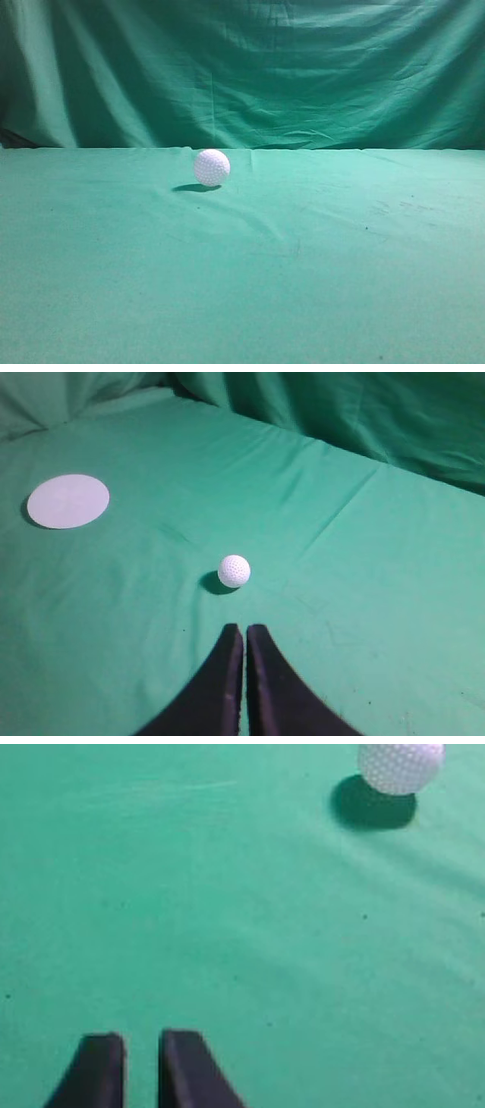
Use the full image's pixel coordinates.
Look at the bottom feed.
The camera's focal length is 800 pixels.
1. Relative to the camera, is the spot at [148, 1071] farther off than the spot at [391, 766]?
No.
2. What distance separates the spot at [285, 926] from the camera?
The spot at [285, 926] appears at a camera distance of 34.9 cm.
3. Distance from camera to the spot at [185, 988]: does it exceed 50 cm?
No.
4. Estimate the real-world distance between the spot at [391, 766] and the spot at [148, 1071].
Straight-line distance, the spot at [391, 766] to the spot at [148, 1071]: 19.7 cm.
